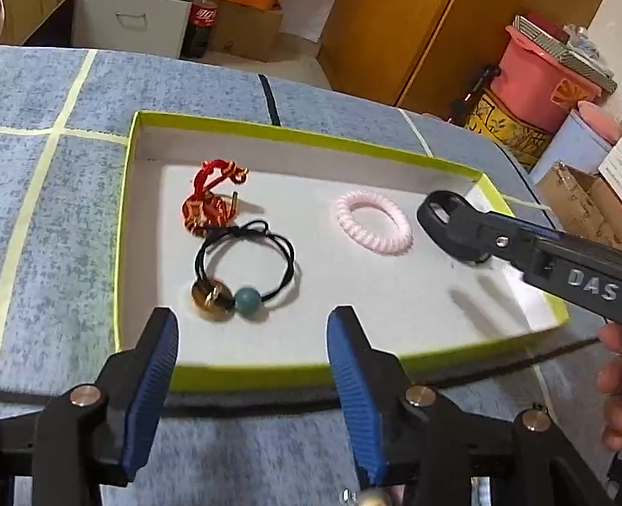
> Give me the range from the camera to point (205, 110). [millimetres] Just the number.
279
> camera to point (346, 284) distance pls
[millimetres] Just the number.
224
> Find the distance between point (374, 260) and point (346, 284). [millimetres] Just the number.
31
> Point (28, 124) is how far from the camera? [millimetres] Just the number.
206
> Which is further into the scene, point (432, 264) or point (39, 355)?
point (432, 264)
